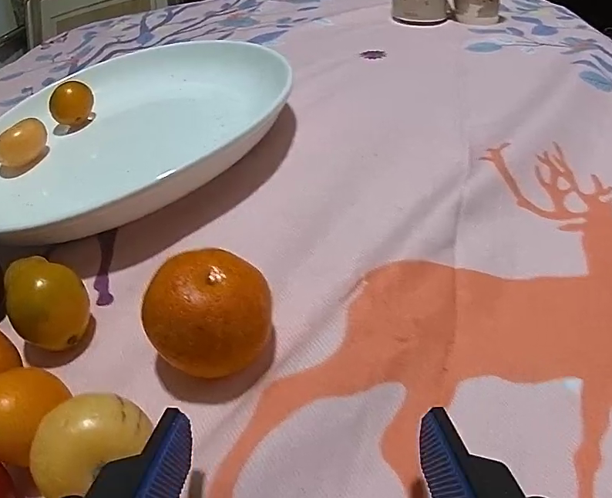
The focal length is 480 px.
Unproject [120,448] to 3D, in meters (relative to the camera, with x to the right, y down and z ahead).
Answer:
(-0.054, 0.057, 0.122)

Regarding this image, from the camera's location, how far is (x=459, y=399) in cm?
15.4

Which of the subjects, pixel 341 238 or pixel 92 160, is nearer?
pixel 341 238

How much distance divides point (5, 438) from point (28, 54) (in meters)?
0.763

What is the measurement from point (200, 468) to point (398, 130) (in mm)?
237

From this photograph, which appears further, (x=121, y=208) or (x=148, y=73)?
(x=148, y=73)

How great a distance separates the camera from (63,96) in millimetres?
331

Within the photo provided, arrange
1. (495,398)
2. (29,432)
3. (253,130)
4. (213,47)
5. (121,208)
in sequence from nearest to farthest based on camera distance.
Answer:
(29,432), (495,398), (121,208), (253,130), (213,47)

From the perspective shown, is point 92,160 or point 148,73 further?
point 148,73

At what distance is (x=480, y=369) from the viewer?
0.162 m

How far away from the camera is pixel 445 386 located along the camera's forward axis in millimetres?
159

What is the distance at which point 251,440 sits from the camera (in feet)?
0.459

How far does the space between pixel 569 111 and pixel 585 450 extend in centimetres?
25.7

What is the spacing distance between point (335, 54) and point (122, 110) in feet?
0.667

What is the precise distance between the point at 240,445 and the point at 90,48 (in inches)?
24.62

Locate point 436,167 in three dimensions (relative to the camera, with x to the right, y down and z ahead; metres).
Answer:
(0.073, -0.047, 0.257)

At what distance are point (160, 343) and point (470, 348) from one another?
11.4 cm

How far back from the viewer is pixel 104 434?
12.2 centimetres

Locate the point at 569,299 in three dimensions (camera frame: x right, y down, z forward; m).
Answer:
(0.113, 0.020, 0.181)

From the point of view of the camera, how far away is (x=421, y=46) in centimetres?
43.3

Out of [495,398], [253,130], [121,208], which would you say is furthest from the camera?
[253,130]

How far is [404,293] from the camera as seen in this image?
0.600ft

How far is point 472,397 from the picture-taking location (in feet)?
0.505
